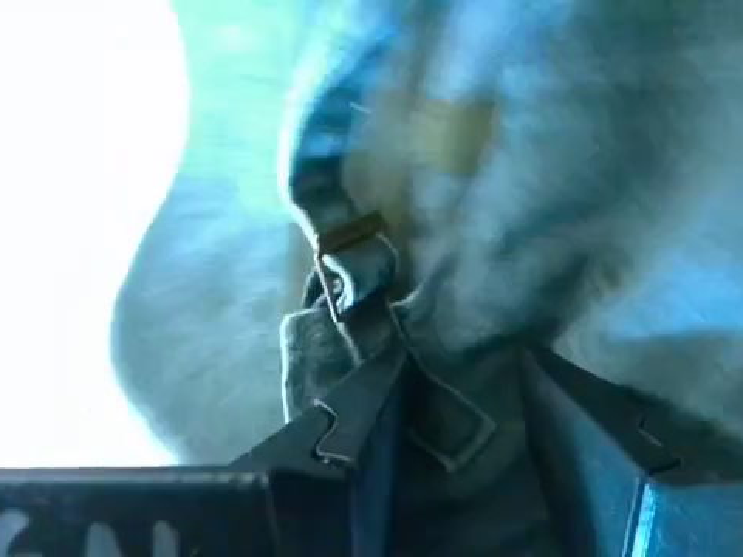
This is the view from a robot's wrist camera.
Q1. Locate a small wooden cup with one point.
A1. I don't see any small wooden cup in this image.

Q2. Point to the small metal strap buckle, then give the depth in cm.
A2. (344, 254), 11 centimetres

